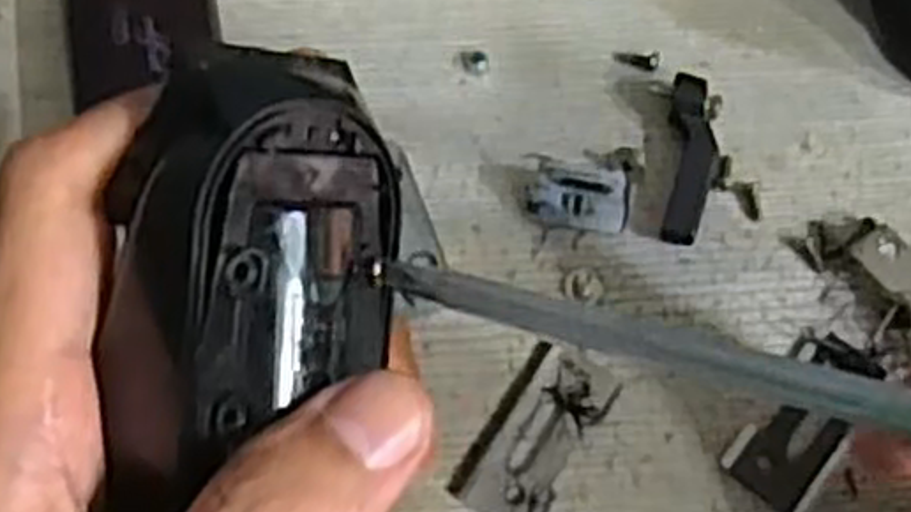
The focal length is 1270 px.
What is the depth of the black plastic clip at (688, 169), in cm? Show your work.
Edges: (696, 75), (684, 246)
Real span ≈ 4.1 cm
Apparent span = √((696 - 684)² + (246 - 75)²) = 171 px
Depth = focal length × real span / apparent span = 1270 × 4.1 / 171 = 30.5 cm
